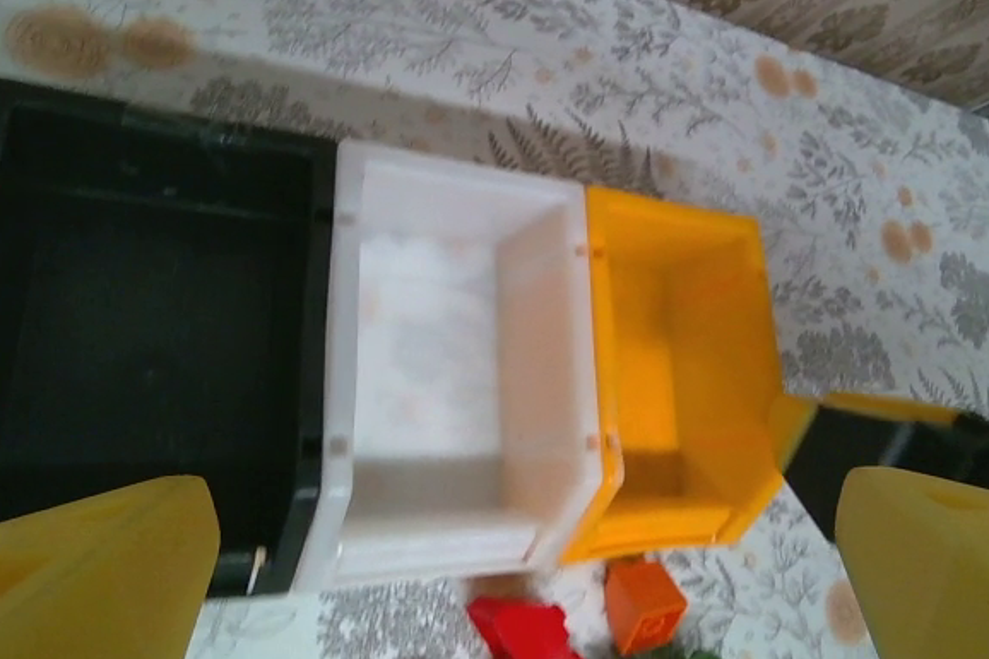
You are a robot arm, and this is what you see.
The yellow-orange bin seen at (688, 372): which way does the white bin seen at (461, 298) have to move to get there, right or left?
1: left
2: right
2: right

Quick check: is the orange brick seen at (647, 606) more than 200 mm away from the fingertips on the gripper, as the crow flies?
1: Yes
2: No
1: Yes

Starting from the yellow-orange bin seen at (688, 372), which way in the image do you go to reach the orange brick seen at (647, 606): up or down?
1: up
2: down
2: down

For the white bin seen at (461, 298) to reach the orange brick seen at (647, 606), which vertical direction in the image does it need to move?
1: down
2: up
1: down

